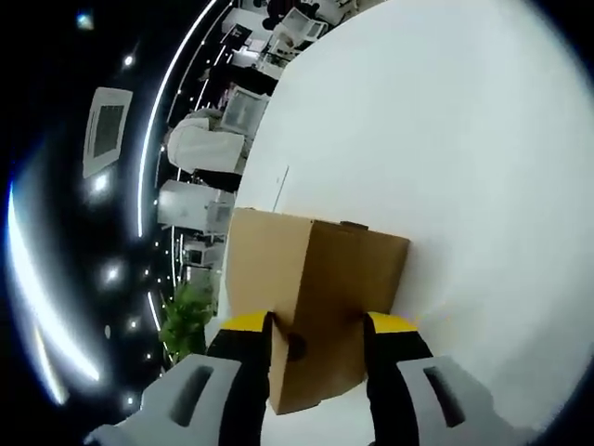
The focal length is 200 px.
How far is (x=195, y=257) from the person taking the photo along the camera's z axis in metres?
4.991

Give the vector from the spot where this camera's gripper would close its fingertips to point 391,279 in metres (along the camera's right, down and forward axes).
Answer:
(0.048, -0.017, 0.004)

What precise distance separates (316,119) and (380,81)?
15.1cm

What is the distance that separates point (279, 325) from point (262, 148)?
66.7cm

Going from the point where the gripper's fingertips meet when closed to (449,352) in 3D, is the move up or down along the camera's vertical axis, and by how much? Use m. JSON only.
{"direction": "down", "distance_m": 0.033}

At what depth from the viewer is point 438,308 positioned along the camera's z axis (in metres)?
0.109

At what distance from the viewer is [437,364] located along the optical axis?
0.050 metres

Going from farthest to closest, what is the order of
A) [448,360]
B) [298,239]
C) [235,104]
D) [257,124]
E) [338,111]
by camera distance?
[257,124] > [235,104] > [338,111] > [298,239] > [448,360]

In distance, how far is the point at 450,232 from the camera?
112 millimetres

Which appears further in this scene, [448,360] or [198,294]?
[198,294]

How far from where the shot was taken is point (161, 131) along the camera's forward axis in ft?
11.321

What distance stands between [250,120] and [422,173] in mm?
2029

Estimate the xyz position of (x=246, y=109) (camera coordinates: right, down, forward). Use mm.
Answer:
(-647, -1191, 1655)

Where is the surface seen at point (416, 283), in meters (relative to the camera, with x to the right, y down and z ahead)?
(0.082, 0.044, 0.130)

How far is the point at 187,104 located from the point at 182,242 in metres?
3.881

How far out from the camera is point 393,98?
0.544 ft

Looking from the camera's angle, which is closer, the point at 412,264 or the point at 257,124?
the point at 412,264

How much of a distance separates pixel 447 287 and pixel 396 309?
4.9 cm

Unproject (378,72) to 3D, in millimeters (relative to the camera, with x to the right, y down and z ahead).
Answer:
(90, -204, 187)

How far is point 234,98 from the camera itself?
1.476m

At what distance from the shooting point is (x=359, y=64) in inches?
8.75

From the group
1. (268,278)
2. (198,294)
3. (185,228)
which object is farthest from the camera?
(185,228)

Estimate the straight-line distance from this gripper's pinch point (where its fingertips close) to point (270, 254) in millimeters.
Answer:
53

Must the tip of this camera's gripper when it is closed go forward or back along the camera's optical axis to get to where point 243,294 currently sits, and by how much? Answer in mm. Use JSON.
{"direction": "forward", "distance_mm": 63}

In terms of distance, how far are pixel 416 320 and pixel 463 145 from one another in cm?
13.8

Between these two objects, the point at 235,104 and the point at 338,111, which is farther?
the point at 235,104

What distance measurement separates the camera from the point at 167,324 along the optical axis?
53.9cm
